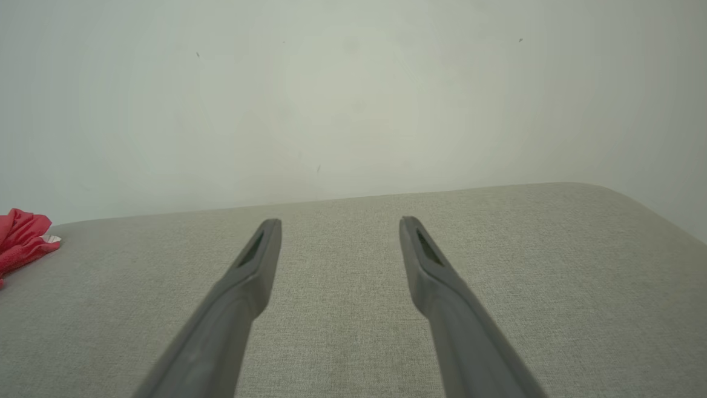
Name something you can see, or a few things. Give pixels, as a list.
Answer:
- garment [0, 250]

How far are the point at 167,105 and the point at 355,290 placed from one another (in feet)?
1.876

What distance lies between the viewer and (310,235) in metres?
0.377

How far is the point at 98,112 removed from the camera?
2.041 ft

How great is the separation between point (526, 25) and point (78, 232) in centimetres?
83.2

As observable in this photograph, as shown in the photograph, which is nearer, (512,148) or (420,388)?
(420,388)

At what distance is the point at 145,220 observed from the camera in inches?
19.52

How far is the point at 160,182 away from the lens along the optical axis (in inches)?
26.69

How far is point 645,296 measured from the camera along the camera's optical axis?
0.791ft

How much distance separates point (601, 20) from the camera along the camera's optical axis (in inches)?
19.08

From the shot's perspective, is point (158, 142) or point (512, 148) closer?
point (512, 148)

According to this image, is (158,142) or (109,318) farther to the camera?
(158,142)

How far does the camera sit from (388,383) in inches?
7.90

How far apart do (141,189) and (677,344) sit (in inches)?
35.20

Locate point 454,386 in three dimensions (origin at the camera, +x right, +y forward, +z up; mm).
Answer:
(22, 62, -41)

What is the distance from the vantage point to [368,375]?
20.7cm

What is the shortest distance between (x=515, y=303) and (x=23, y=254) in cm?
63.0

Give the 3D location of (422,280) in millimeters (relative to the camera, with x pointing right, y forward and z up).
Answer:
(20, 85, -24)
